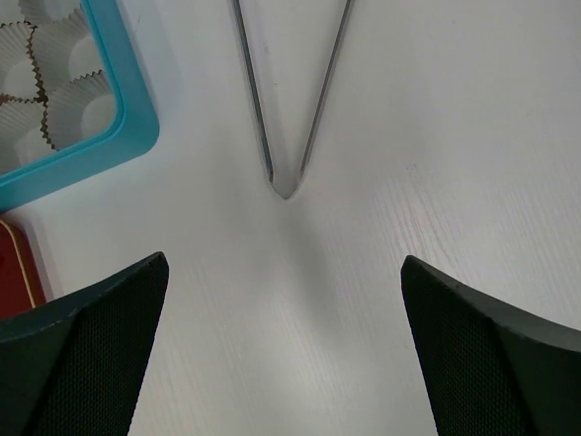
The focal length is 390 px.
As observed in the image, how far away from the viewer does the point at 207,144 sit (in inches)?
12.00

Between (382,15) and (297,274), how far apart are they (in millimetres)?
208

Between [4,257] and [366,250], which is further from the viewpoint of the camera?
[4,257]

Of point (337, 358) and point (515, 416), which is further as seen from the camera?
point (337, 358)

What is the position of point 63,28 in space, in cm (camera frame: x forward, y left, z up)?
(29.5, 17.5, 14.6)

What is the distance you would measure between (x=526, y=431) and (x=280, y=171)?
24.4 cm

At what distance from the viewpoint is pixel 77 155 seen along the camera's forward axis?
0.874ft

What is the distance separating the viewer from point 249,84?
302 mm

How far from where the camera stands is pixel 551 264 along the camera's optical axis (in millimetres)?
277

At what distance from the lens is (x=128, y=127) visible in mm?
265

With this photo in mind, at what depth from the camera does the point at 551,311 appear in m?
0.276

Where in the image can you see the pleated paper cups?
(32,80)

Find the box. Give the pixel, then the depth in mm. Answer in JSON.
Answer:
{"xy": [101, 156], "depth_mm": 283}

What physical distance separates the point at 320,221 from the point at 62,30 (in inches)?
9.79

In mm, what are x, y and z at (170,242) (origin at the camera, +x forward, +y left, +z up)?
(306, 95, -20)

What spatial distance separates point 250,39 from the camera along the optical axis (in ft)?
0.994

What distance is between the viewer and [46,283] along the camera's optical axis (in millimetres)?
316

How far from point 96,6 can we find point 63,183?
0.134 metres

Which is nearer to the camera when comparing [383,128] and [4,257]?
[383,128]
